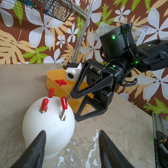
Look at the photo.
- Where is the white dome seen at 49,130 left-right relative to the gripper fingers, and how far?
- Left 44mm
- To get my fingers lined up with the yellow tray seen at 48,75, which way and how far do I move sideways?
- Left 107mm
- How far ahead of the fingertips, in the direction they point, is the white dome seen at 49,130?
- 54mm
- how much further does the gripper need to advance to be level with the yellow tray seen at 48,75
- 307mm
